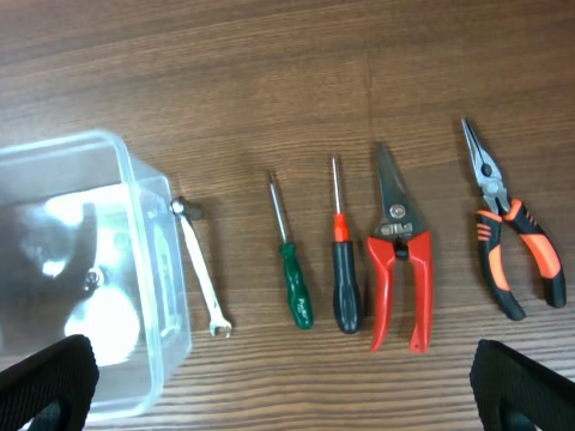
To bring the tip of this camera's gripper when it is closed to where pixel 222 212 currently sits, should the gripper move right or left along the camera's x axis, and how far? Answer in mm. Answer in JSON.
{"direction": "left", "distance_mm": 56}

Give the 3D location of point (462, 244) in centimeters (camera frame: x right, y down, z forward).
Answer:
(14.5, 2.4, 32.3)

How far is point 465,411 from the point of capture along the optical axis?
0.32m

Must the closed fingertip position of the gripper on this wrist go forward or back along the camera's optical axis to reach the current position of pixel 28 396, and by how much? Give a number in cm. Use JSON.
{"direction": "back", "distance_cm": 2.5}

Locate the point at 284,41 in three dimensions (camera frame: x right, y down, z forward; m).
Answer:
(-0.003, -0.151, 0.335)

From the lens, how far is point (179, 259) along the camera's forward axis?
345mm

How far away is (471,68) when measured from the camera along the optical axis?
1.053 ft

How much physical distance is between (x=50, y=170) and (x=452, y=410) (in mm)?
413

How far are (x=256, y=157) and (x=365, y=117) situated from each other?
0.325 feet

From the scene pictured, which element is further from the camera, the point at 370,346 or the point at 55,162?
the point at 55,162

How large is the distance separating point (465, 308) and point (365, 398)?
11.3 centimetres

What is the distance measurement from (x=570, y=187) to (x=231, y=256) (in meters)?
0.29

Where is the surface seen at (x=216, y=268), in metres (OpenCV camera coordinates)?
(-0.063, 0.047, 0.344)

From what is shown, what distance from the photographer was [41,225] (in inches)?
14.15

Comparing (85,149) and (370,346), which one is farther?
(85,149)

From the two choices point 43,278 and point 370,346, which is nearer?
point 370,346

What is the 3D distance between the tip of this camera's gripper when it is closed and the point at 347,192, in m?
0.25

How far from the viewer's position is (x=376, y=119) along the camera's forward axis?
1.079 ft

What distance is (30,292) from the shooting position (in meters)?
0.36

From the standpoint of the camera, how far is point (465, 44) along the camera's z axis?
0.32m

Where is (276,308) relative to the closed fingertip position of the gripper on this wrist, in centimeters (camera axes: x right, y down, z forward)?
(-0.9, 4.6, 24.4)

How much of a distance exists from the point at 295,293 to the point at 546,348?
0.21m

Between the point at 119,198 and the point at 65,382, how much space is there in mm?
295

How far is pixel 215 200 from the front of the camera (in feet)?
1.13

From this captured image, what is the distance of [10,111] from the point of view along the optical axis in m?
0.36
